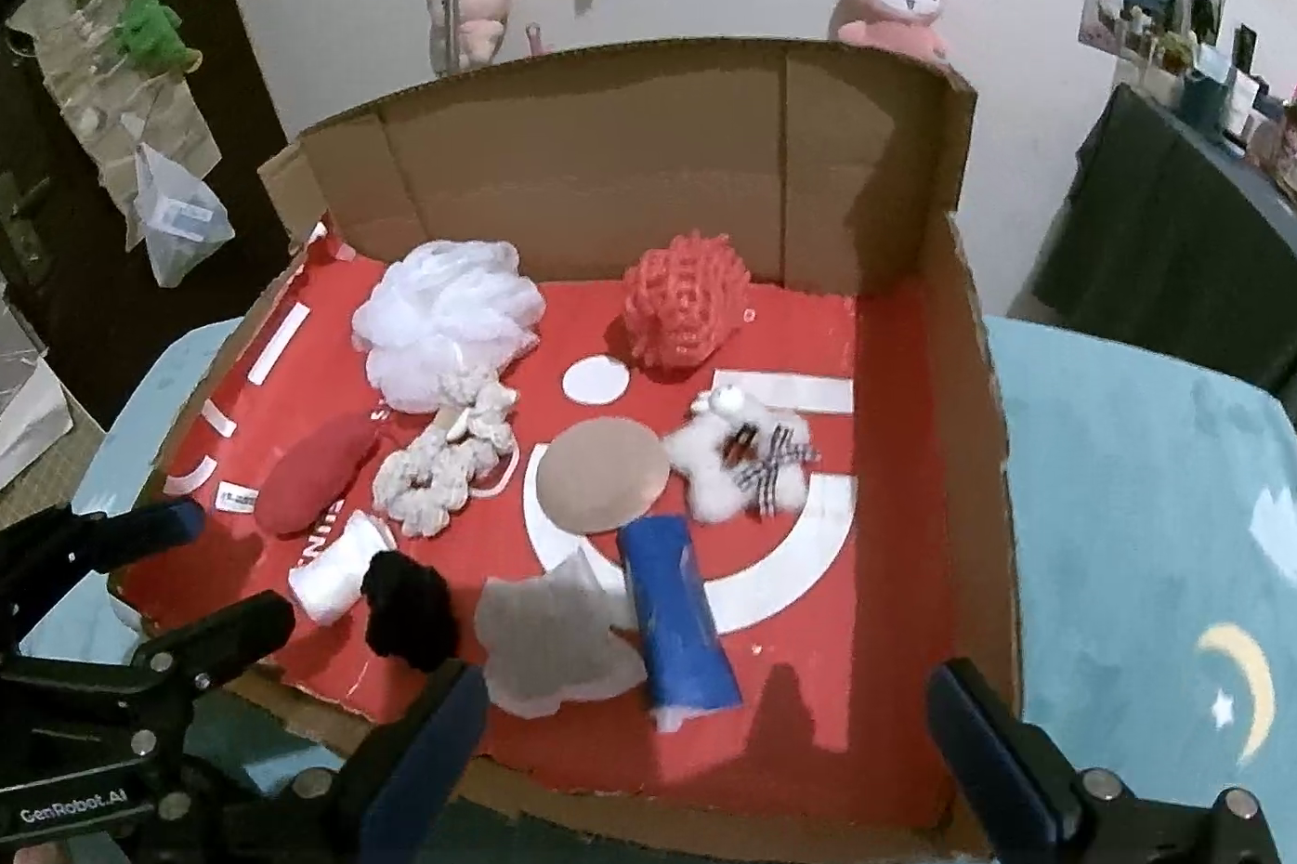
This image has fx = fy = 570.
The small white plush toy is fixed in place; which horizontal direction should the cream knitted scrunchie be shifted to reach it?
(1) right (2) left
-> 1
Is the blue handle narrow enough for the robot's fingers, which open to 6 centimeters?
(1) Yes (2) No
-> 1
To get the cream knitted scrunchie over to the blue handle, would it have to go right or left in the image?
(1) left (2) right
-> 2
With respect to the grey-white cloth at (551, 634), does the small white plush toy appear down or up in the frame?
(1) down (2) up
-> 2
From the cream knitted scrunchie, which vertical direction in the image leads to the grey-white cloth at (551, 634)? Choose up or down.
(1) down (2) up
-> 1
